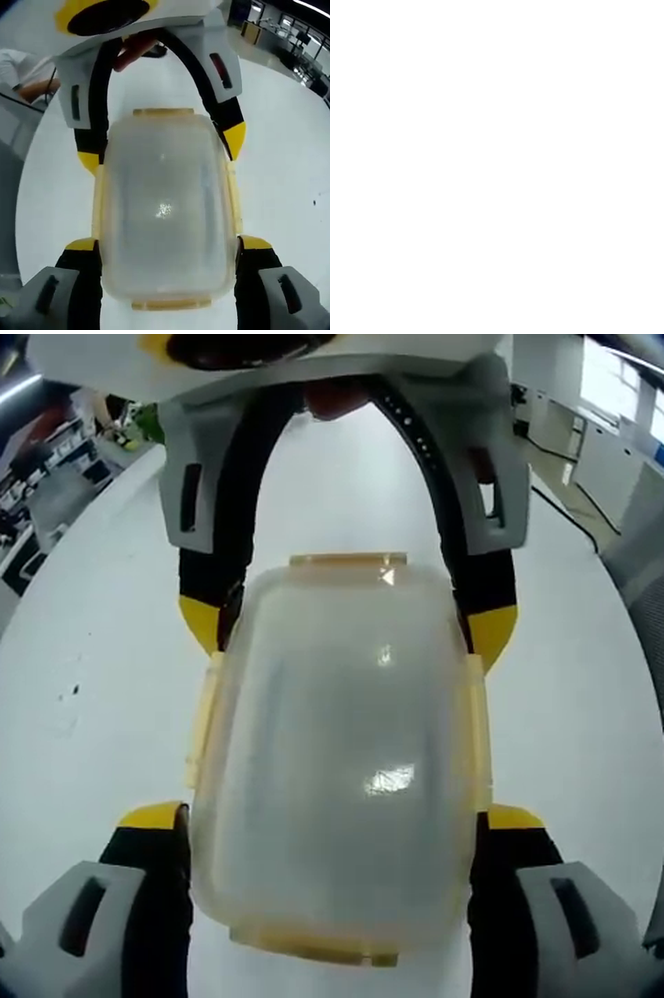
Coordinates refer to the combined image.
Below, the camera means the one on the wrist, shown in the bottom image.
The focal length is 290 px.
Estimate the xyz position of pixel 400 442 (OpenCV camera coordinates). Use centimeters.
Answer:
(11.0, -37.4, 37.7)

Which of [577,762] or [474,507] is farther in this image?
[577,762]

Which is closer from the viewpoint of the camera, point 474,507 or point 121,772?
point 474,507

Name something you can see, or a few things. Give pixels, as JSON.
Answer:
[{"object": "white table", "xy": [76, 694]}, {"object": "clear container", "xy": [331, 758]}]

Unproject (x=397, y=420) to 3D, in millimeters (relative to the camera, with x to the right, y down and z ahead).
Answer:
(19, -74, 64)

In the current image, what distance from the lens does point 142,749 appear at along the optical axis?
0.194 meters

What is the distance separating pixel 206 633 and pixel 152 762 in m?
0.133

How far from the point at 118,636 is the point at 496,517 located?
343mm

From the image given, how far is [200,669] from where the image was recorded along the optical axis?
0.717ft

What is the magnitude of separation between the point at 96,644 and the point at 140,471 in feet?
2.560

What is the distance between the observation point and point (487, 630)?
0.334ft

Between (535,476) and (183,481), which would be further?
(535,476)

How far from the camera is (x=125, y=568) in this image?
1.073 feet

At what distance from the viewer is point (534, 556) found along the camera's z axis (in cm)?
22.5

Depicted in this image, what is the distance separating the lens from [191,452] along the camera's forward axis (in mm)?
73

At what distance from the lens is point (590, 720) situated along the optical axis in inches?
5.83

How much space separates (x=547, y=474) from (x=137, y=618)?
3.145 m

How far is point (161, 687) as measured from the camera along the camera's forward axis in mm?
218
